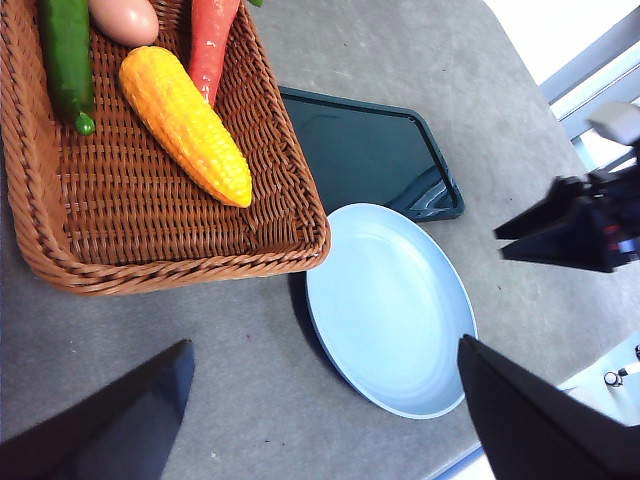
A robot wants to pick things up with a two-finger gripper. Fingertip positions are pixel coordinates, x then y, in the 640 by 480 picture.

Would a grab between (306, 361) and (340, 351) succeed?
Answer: Yes

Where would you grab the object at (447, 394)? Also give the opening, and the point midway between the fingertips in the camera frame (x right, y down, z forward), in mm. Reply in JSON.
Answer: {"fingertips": [[357, 416], [368, 373]], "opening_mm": 38, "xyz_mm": [29, 125, 369]}

